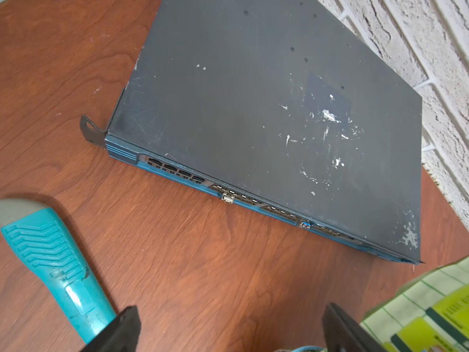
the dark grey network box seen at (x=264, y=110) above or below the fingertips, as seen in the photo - above
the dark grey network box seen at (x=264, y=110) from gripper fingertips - 7.7 inches
